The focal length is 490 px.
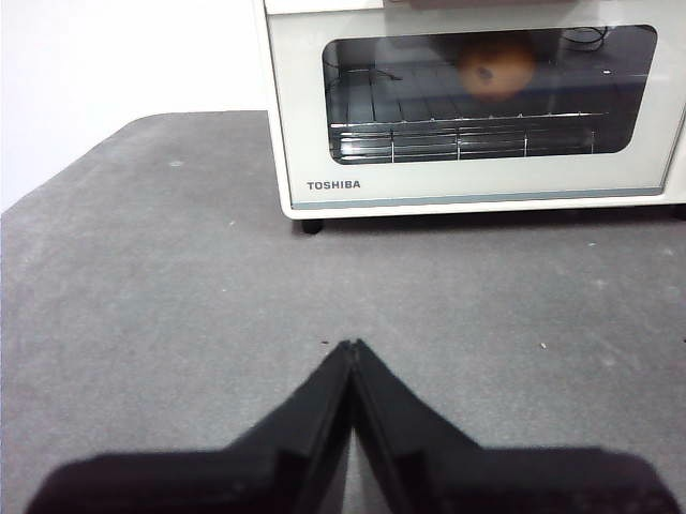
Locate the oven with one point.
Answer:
[472, 108]

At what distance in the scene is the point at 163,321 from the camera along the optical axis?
329mm

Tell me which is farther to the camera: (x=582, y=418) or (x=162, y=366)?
(x=162, y=366)

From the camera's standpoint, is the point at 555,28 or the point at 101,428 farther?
the point at 555,28

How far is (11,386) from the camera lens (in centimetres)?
28.7

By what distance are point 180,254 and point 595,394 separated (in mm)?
315

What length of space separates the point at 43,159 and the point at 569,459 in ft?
3.157

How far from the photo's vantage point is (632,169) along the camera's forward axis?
0.369 metres

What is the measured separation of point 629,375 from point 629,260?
0.123m

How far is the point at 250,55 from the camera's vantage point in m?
0.721

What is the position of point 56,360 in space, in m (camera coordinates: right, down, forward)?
(-0.182, 0.064, 0.302)

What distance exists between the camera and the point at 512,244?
15.31 inches

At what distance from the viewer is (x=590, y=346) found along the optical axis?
0.955 ft

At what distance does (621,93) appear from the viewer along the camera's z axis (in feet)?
1.110

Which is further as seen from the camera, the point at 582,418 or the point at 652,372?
the point at 652,372

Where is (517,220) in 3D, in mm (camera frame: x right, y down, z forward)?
(144, -33, 422)

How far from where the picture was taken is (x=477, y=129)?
14.02 inches

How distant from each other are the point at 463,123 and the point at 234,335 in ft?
0.721
